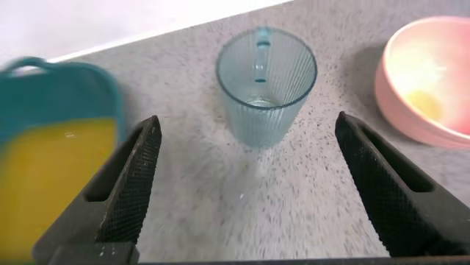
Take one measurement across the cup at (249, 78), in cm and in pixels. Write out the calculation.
Real span ≈ 8.2 cm
Edges: (216, 62), (302, 105)
Apparent span = √((302 - 216)² + (105 - 62)²) = 96 px
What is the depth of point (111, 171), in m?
0.085
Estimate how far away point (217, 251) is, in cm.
23.9
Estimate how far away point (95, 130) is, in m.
0.300
